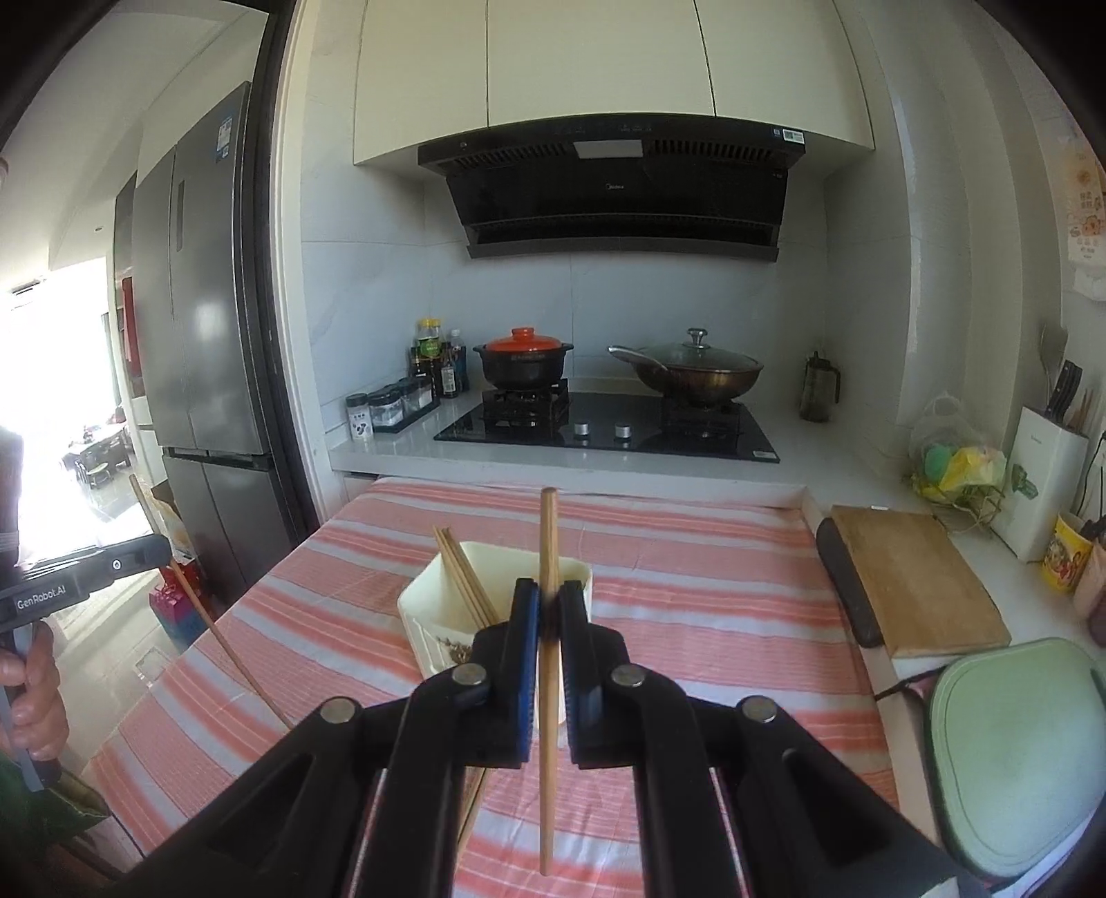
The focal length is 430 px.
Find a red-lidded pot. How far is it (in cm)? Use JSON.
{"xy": [524, 360], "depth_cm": 96.9}
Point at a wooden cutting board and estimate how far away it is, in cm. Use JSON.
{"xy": [900, 547], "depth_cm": 44.4}
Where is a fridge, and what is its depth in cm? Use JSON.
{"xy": [213, 381], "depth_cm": 88.5}
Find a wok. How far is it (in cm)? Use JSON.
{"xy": [697, 372], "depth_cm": 81.6}
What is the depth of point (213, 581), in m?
1.38
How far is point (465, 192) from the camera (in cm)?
95.0
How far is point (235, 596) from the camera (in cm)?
134.0
